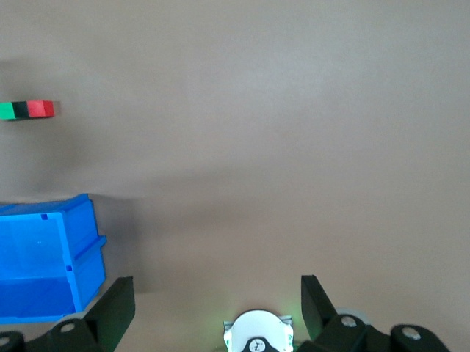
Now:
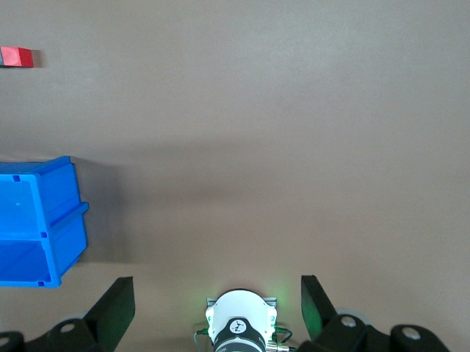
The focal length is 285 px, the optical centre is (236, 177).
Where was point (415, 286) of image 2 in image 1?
[424, 293]
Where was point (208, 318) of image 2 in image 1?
[227, 342]
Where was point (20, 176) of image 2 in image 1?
[48, 214]
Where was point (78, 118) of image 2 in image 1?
[95, 158]
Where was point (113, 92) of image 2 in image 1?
[126, 132]
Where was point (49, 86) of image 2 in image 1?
[68, 132]
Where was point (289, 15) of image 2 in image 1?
[279, 54]
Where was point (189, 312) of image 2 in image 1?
[207, 338]
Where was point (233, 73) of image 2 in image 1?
[233, 107]
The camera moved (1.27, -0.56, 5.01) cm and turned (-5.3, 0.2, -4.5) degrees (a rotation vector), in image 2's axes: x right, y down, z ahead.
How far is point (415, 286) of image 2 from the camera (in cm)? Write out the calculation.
In image 1: (424, 293)
Lens distortion: small
With the camera's turn undone = (424, 293) rotated by (5.3, -0.2, 4.5) degrees = (408, 277)
Disparity in y = 277 - 286 = -9 px, too small to triangulate
Depth ≈ 71.5 cm
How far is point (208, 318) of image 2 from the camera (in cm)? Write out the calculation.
In image 1: (227, 342)
Lens distortion: small
With the camera's turn undone = (227, 342) rotated by (5.3, -0.2, 4.5) degrees = (215, 307)
Disparity in y = 307 - 318 = -11 px
Pixels from centre = 307 - 177 = 130 px
Depth = (focal length * move down - pixels from centre * move ahead) / disparity = (285 * (-0.56) - 130 * 5.01) / (-11) = (-159.6 - 651.3) / (-11) = -810.9 / (-11) = 73.7 cm
